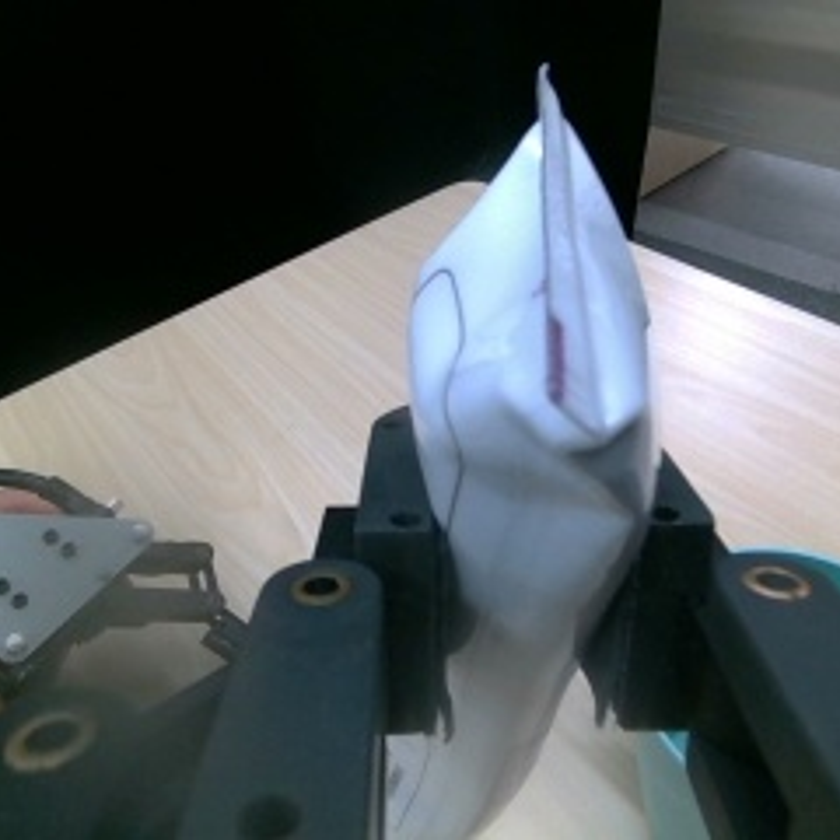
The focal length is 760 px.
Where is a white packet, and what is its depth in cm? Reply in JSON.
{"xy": [530, 362], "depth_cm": 6.8}
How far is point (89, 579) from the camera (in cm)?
25.1
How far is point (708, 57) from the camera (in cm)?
155.8
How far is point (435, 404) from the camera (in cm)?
7.7
